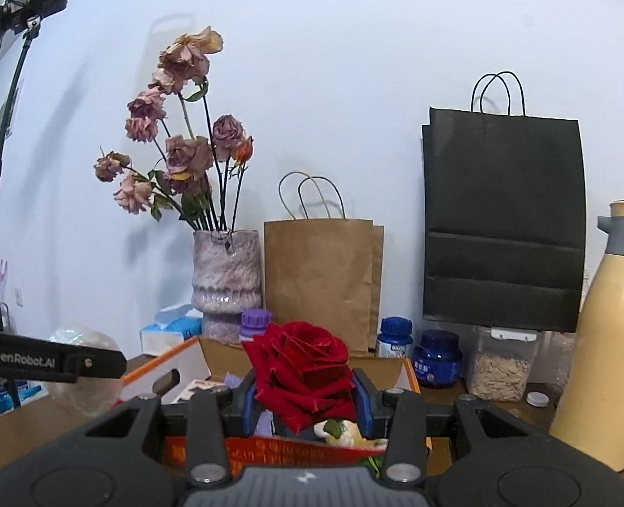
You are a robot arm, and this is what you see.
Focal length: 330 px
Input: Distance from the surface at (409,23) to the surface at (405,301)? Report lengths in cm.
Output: 56.2
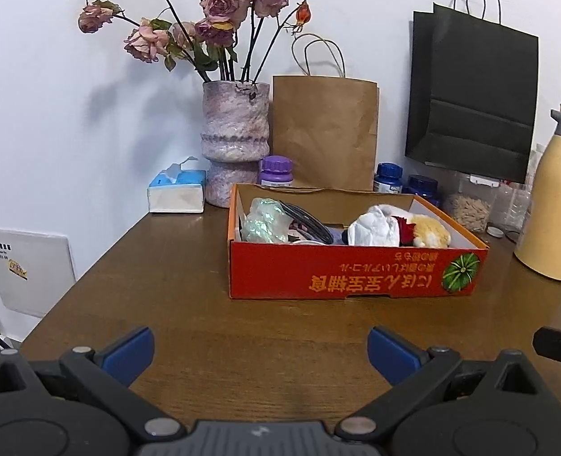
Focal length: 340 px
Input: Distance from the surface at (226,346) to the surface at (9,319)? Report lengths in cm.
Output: 122.0
